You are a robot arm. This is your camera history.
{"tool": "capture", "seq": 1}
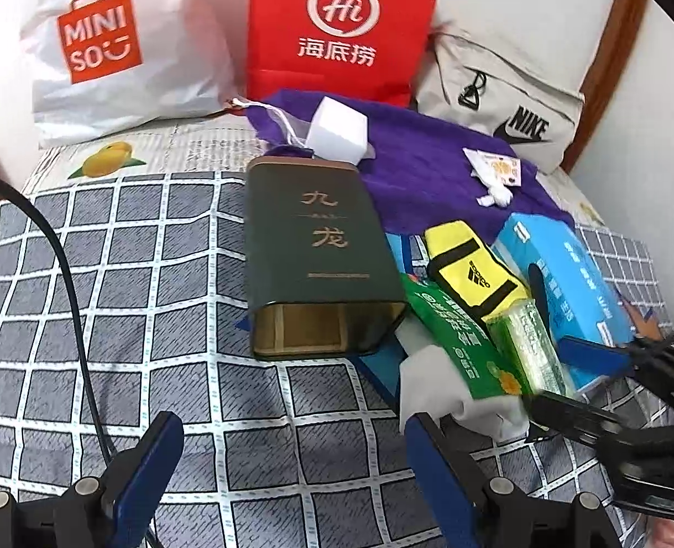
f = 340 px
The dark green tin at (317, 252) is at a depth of 0.170 metres.
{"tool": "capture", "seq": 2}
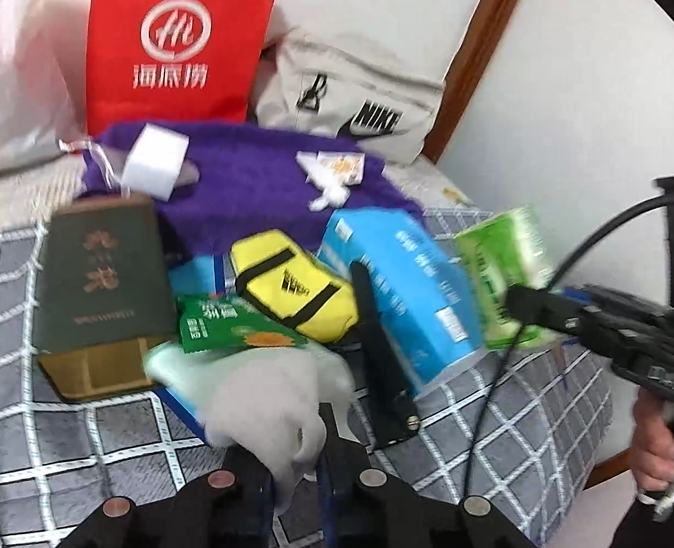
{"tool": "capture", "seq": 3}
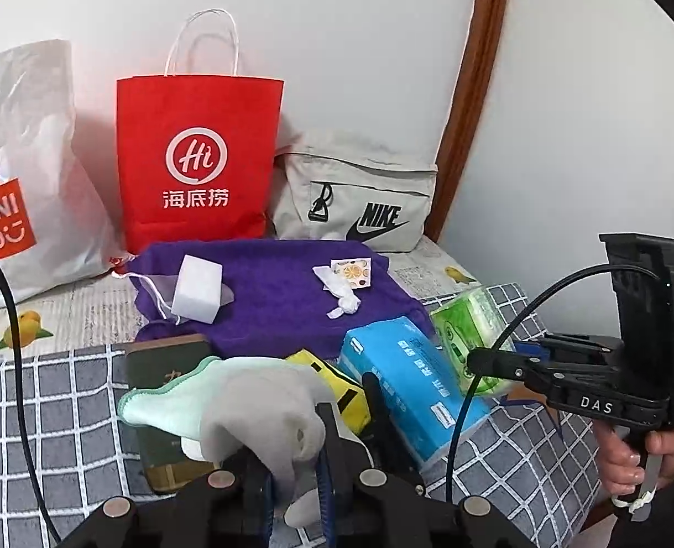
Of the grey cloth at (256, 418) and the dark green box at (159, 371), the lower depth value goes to the grey cloth.
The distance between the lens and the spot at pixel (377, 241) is 0.617 metres.
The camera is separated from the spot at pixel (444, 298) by 0.536 metres.
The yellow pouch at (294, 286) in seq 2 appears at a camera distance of 0.258 metres.
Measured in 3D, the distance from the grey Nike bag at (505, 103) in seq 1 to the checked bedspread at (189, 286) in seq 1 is 0.489 metres.
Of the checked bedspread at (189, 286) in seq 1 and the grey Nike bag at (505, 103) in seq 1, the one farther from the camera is the grey Nike bag.
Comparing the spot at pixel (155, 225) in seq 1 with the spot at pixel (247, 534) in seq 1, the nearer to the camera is the spot at pixel (247, 534) in seq 1.
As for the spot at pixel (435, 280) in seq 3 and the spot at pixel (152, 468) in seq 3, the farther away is the spot at pixel (435, 280) in seq 3.
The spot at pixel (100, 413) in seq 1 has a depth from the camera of 0.142 metres.
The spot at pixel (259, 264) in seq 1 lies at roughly 0.161 metres from the camera.
